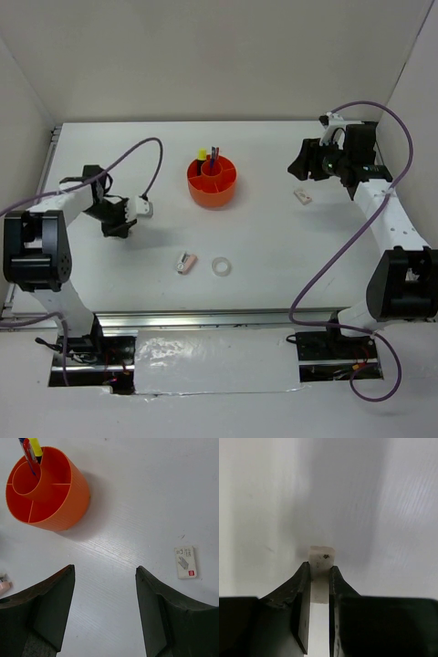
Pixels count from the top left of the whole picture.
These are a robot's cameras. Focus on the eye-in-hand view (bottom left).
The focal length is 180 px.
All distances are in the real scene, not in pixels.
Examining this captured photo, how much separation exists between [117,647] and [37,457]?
387mm

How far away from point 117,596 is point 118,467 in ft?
0.88

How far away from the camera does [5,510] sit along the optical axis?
0.47m

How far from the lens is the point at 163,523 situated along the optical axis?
336 mm

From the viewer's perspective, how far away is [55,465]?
1.175ft

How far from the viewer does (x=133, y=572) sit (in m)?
0.34

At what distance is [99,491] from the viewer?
15.31 inches

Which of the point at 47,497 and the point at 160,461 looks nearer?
the point at 47,497

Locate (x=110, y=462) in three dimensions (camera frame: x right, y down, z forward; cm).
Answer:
(0.3, -18.6, 38.9)

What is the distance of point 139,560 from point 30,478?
25.2 cm

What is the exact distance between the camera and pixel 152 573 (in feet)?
1.09

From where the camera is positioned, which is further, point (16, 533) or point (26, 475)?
point (16, 533)

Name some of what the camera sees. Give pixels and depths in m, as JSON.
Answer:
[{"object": "staple box", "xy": [185, 561], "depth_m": 0.301}]

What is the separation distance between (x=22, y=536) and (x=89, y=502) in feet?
0.63

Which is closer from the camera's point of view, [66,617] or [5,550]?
[66,617]

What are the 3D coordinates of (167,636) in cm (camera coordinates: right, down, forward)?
(2.1, 3.2, 6.4)

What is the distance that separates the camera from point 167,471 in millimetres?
347

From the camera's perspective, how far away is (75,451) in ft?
1.39
